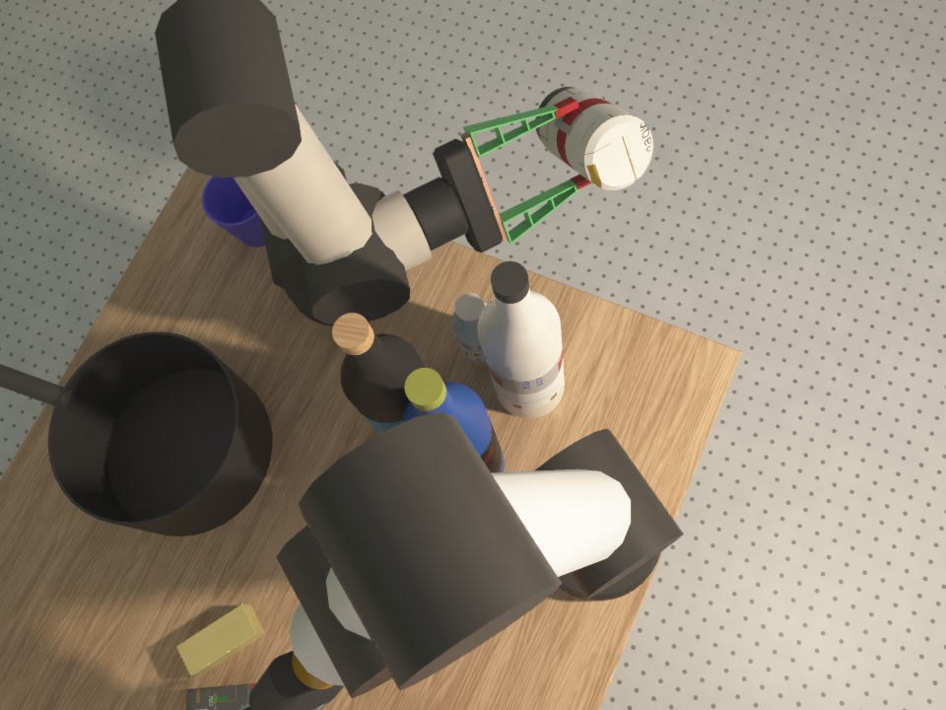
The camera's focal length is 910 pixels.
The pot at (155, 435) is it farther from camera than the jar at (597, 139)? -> yes
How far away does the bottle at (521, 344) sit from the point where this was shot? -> 79.3 cm
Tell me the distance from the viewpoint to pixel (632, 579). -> 89.4 cm
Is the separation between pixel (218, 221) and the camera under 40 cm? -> no
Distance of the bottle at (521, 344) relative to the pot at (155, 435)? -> 47.8 cm
